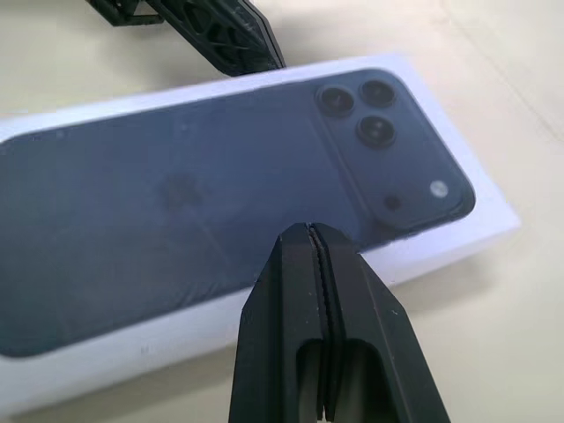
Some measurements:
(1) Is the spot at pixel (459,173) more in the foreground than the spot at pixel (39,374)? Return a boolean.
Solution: false
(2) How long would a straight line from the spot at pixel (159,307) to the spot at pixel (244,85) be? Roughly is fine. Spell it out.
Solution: nine centimetres
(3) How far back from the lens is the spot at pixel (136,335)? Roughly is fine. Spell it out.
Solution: nine centimetres
